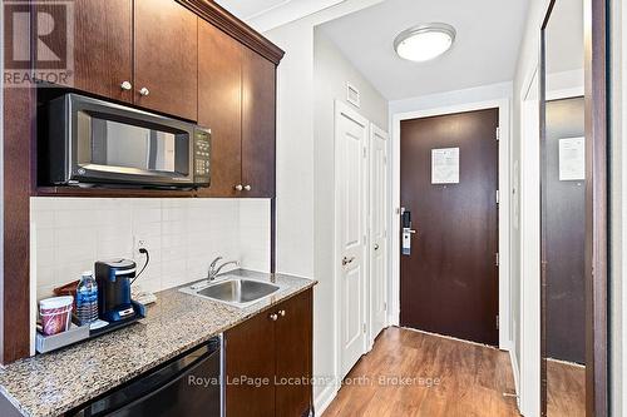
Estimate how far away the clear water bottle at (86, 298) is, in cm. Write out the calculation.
Edge pixels: (86, 271), (86, 324)
Real size ≈ 20.5 cm
Apparent size = 324 - 271 = 53 px
Focal length ≈ 310 px
Distance from the camera = focal length · real size / apparent size = 310 · 20.5 / 53 = 119.9 cm
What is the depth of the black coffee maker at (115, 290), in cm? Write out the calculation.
Edge pixels: (114, 258), (114, 321)
Real size ≈ 25.8 cm
Apparent size = 321 - 258 = 63 px
Distance from the camera = focal length · real size / apparent size = 310 · 25.8 / 63 = 127.0 cm
